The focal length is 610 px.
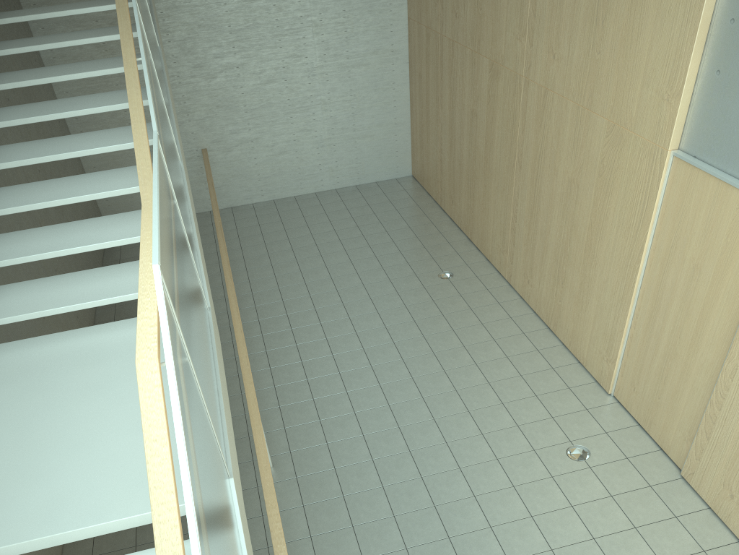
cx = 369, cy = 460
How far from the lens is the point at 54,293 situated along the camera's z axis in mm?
3963

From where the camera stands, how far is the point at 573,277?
18.3ft

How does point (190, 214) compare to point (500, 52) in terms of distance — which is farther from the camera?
point (500, 52)

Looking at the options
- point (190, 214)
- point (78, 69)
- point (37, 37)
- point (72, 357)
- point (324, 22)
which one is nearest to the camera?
point (72, 357)

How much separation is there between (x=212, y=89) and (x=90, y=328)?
5984mm

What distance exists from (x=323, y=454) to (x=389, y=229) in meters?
4.41

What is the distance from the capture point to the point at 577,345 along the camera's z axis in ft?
19.0

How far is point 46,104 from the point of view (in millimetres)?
4992

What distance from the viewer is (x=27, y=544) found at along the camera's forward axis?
265 centimetres

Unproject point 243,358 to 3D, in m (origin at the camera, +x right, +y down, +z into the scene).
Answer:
(-0.99, -0.81, 4.80)

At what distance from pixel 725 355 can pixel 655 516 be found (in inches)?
47.3

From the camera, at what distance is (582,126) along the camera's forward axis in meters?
4.91

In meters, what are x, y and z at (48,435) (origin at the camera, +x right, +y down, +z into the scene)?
(-1.65, -0.13, 3.14)

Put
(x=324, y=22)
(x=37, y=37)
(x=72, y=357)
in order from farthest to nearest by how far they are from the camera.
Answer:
(x=324, y=22)
(x=37, y=37)
(x=72, y=357)

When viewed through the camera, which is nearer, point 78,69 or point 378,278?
point 78,69

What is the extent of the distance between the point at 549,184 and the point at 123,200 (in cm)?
623

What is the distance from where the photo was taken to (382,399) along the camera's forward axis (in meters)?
5.67

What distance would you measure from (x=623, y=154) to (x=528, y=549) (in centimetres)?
297

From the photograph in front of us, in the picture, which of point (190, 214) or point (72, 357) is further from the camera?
point (190, 214)

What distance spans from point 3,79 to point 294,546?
4533mm

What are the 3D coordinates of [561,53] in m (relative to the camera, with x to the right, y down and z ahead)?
(1.56, -3.30, 4.97)

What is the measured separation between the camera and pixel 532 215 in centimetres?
608

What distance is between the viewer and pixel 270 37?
7985 mm
